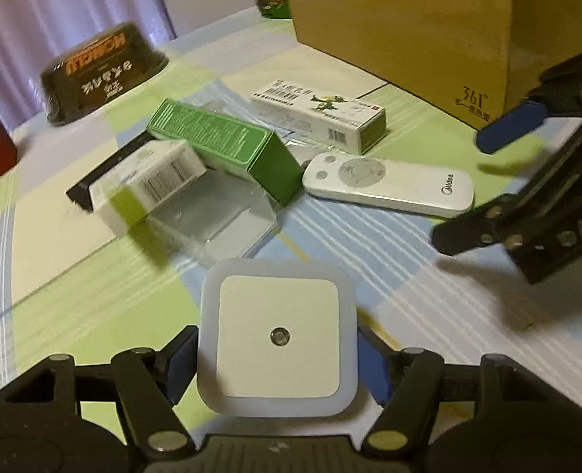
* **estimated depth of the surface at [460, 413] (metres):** 0.144
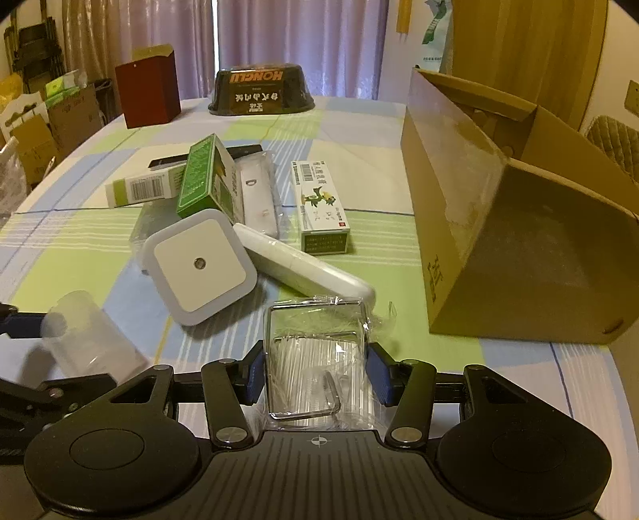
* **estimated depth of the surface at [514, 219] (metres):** 0.121
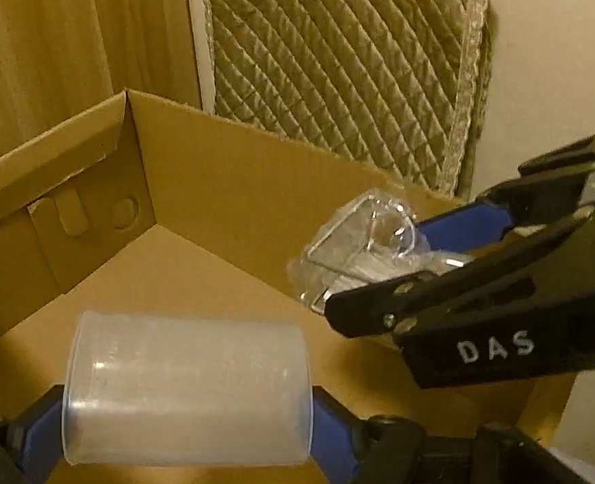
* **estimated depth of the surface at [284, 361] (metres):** 0.143
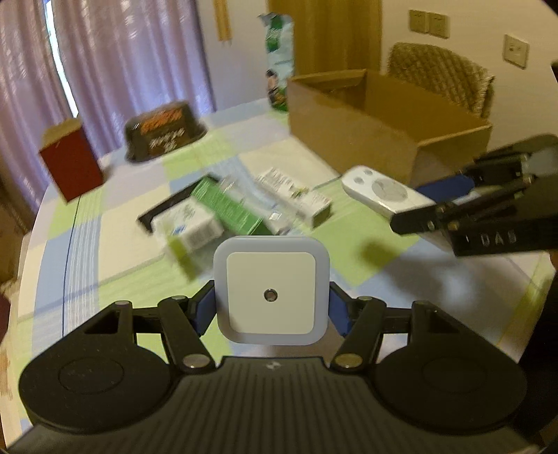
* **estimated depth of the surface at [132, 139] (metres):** 0.503
